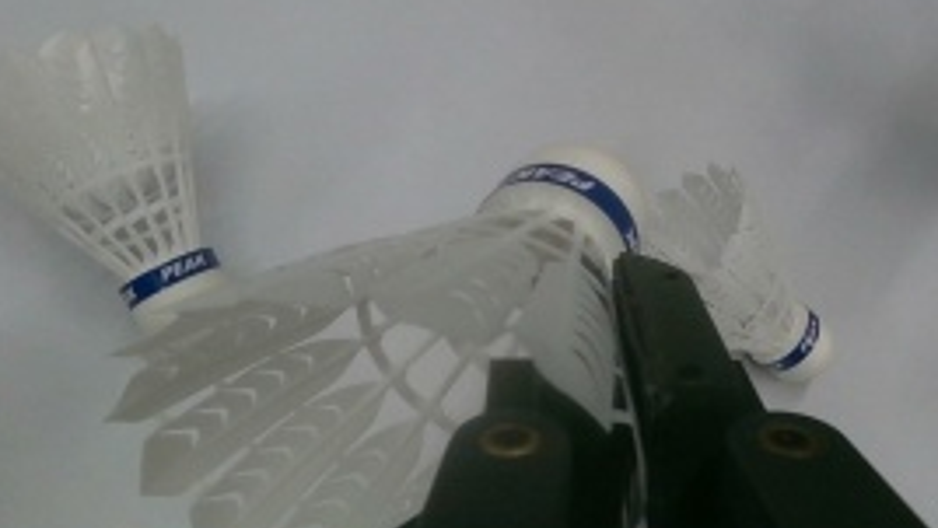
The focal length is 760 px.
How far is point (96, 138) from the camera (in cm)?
18.7
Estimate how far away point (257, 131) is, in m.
0.249
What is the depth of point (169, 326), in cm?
19.8
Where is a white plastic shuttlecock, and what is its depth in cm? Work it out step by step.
Position in the image: (687, 229)
Edge pixels: (680, 190), (788, 379)
Apparent span = sqrt((788 - 680)^2 + (379 - 190)^2) = 218 px
Physical span: about 7.6 cm
Depth = focal length * physical span / apparent span = 760 * 7.6 / 218 = 26.5 cm
